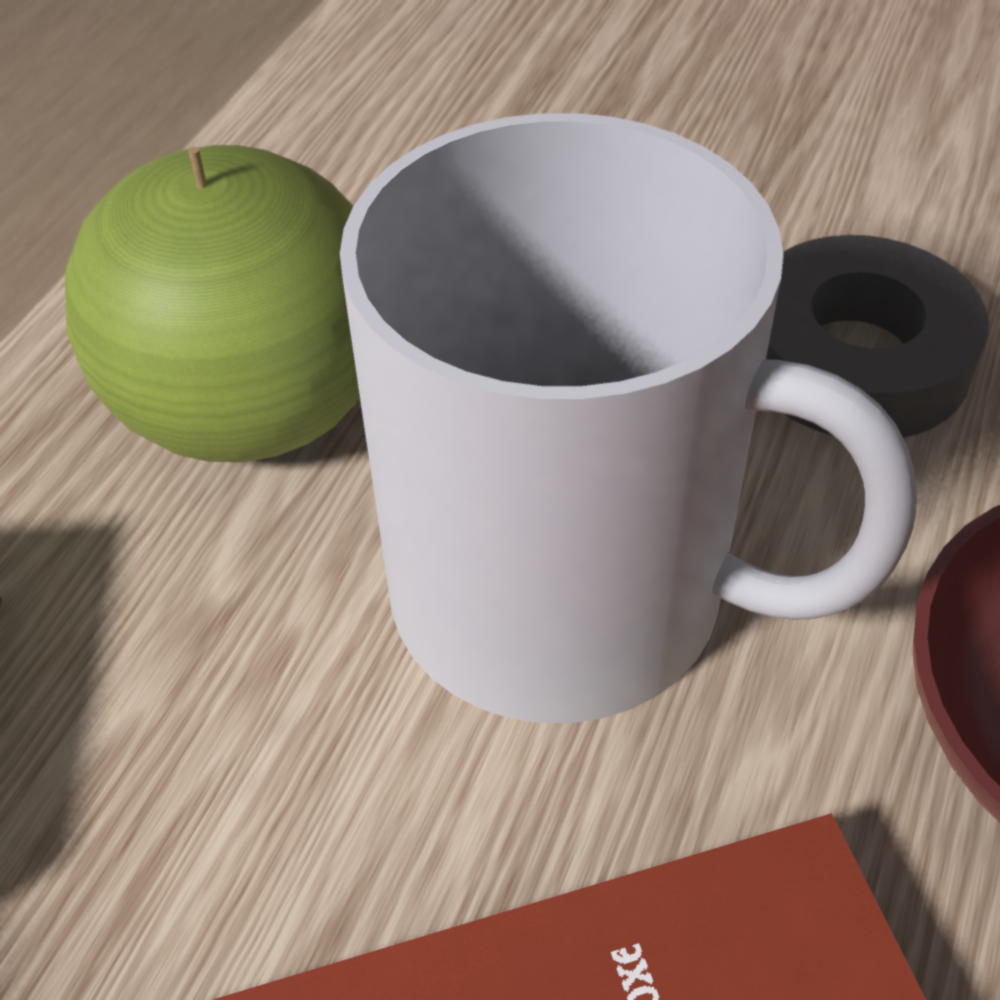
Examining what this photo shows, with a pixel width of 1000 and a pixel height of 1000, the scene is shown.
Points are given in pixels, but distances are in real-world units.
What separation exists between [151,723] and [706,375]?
0.162 m

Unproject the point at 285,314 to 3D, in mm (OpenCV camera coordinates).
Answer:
(-51, -44, 313)

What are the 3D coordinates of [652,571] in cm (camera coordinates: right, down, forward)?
(3.1, 1.5, 27.1)

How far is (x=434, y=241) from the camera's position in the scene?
28.9 centimetres

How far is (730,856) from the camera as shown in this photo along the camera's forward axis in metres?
0.270

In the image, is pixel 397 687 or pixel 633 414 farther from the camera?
pixel 397 687

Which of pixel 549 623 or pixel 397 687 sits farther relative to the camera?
pixel 397 687

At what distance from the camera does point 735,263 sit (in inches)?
10.76

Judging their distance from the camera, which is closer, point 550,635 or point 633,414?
point 633,414

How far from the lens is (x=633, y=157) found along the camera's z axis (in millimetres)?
280

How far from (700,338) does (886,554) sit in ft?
0.220

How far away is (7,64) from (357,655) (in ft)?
5.695

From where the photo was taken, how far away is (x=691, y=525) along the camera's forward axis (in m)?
0.267

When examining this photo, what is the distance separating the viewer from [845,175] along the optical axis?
44.2cm

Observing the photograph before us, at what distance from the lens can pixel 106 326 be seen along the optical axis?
0.315m

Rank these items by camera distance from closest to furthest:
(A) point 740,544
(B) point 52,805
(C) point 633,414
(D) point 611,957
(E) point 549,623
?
(C) point 633,414
(D) point 611,957
(E) point 549,623
(B) point 52,805
(A) point 740,544

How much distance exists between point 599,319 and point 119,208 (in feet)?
0.394

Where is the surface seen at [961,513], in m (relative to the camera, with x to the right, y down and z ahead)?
(0.122, 0.004, 0.348)

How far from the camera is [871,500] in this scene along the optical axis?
258 mm

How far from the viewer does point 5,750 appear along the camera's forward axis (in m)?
0.308

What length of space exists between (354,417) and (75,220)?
1334 mm

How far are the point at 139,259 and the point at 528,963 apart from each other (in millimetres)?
181

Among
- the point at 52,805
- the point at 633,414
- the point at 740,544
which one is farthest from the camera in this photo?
the point at 740,544
